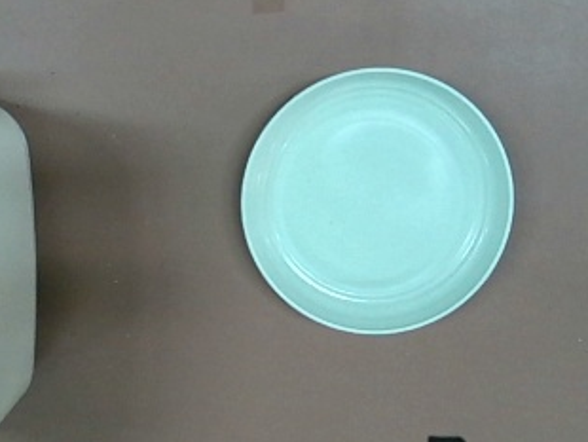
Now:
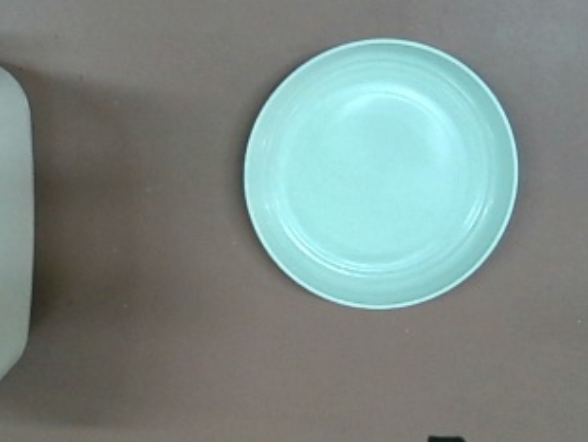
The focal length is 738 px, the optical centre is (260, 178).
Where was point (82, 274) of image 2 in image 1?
[85, 306]
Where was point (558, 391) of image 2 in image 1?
[561, 410]
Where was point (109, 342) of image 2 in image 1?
[113, 372]
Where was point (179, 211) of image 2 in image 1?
[178, 242]
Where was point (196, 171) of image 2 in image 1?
[194, 202]
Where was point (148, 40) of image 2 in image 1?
[143, 75]
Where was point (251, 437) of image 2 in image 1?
out of view
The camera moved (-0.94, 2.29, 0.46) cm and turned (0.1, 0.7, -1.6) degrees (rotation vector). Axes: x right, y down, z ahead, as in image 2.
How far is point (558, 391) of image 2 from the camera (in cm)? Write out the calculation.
Match in image 1: (561, 410)
Lens distortion: small
Without the rotation = (561, 410) rotated by (-0.1, -0.7, 1.6) degrees = (544, 418)
Disparity in y = 418 - 391 = 27 px
Pixels from centre = 418 - 178 = 240 px
Depth = (focal length * move down - pixels from centre * move ahead) / disparity = (738 * 2.29 - 240 * 0.46) / 27 = (1690.02 - 110.4) / 27 = 1579.62 / 27 = 58.5 cm
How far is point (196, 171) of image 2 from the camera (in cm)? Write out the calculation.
Match in image 1: (194, 202)
Lens distortion: small
Without the rotation = (194, 202) rotated by (-0.1, -0.7, 1.6) degrees = (184, 201)
Disparity in y = 201 - 171 = 30 px
Pixels from centre = 201 - 178 = 23 px
Depth = (focal length * move down - pixels from centre * move ahead) / disparity = (738 * 2.29 - 23 * 0.46) / 30 = (1690.02 - 10.58) / 30 = 1679.44 / 30 = 56.0 cm
